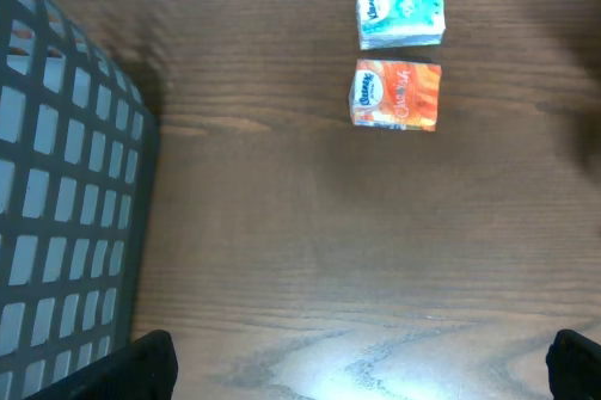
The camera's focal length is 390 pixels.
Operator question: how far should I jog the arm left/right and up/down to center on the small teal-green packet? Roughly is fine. right 3 cm, up 7 cm
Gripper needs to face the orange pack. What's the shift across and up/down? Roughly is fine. right 3 cm, up 3 cm
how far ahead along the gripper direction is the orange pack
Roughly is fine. around 27 cm
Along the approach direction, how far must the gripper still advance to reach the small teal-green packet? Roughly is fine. around 30 cm
